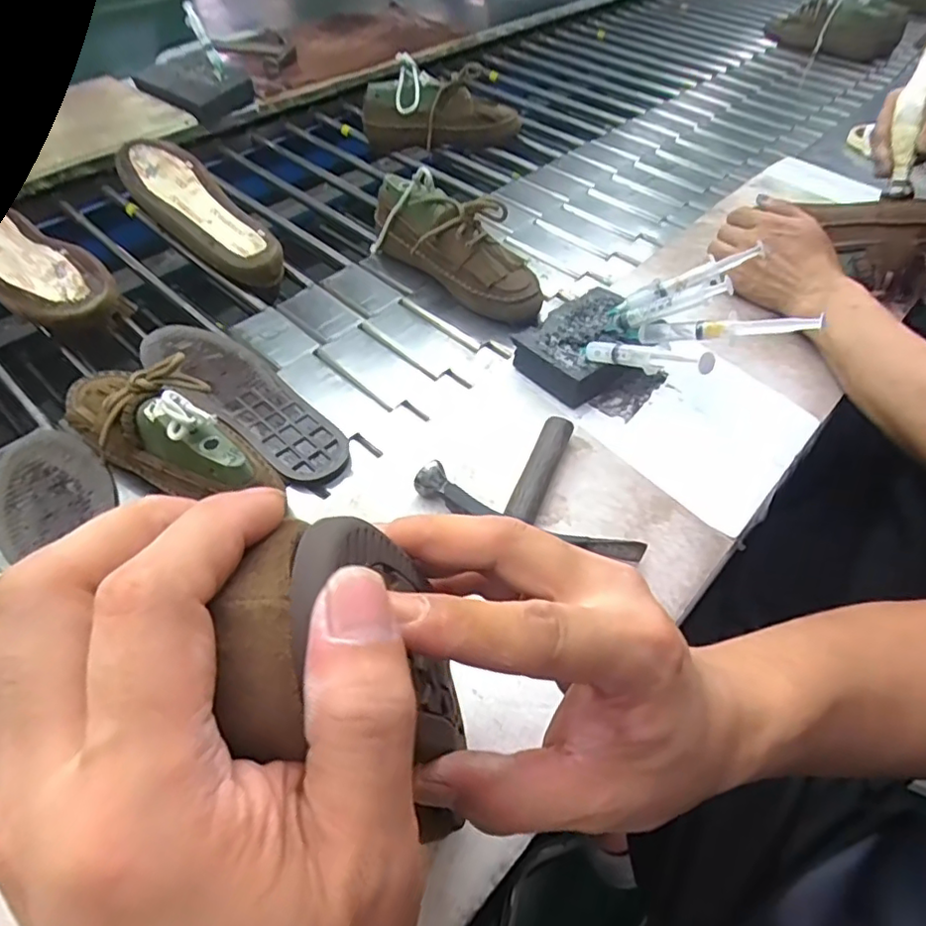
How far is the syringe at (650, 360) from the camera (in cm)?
46.2
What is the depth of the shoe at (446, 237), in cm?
69.2
